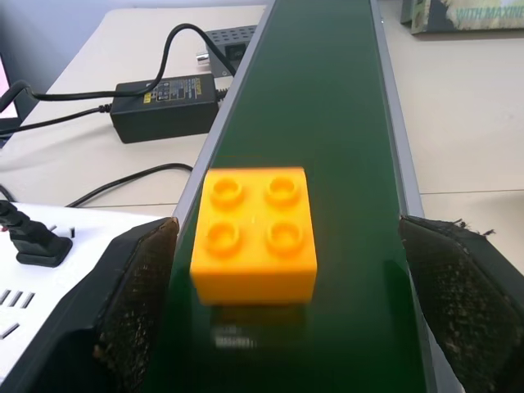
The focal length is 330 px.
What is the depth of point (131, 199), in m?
0.237
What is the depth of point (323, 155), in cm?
15.1
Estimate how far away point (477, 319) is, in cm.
6.4
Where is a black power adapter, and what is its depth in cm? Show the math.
Pixel: (181, 106)
Edges: (110, 115), (217, 101)
Size in pixels = sqrt((217 - 110)^2 + (115 - 101)^2) = 108 px
Real size: about 8.8 cm
Depth = focal length * real size / size in pixels = 330 * 8.8 / 108 = 26.9 cm
